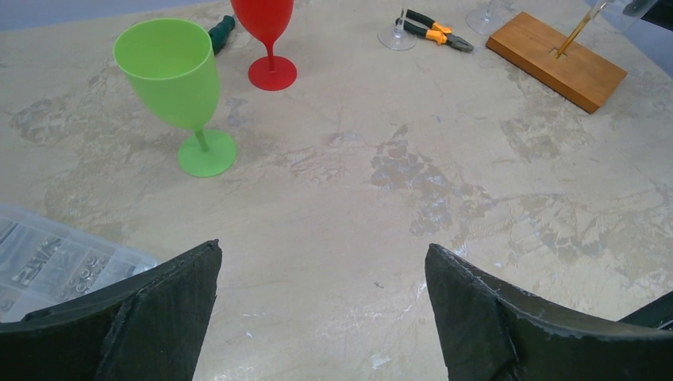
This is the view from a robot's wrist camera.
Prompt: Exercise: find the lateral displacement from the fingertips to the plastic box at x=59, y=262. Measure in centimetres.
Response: left 26.5

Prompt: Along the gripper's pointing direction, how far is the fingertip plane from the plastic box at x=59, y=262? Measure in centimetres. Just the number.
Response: 8.8

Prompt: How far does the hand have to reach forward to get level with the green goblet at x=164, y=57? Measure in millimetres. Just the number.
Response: 253

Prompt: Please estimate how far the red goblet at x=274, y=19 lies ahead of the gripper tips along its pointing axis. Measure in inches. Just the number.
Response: 13.9

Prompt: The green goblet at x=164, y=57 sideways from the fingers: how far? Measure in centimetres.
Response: left 17.2

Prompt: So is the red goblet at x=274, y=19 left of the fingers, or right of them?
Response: left

